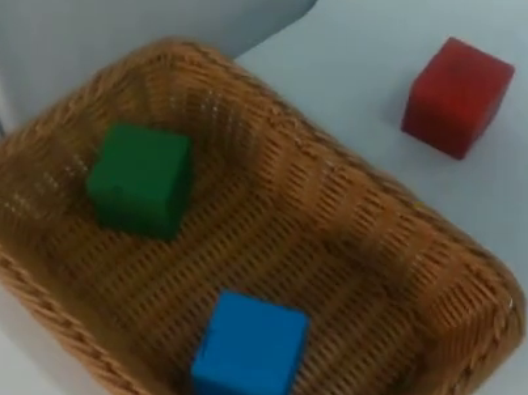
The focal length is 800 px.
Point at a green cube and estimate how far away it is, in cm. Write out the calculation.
Position in the image: (140, 178)
Edge pixels: (128, 232), (151, 130)
Span in pixels = √((151 − 128)² + (232 − 130)²) = 105 px
Real span ≈ 6.5 cm
Distance = focal length × real span / span in pixels = 800 × 6.5 / 105 = 49.5 cm
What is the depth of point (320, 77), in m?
0.588
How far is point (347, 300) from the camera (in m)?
0.483
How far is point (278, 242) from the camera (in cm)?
50.5
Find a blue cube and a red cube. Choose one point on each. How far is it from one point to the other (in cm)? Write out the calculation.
Blue cube: at (248, 357), depth ≈ 41.0 cm
Red cube: at (457, 93), depth ≈ 51.5 cm
Offset across the image ≈ 20.6 cm
Depth offset = 51.5 − 41.0 = 10.5 cm
Straight-line distance = √(offset across the image² + depth offset²) = √(20.6² + 10.5²) = 23.1 cm
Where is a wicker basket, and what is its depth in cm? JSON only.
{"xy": [291, 224], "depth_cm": 51.1}
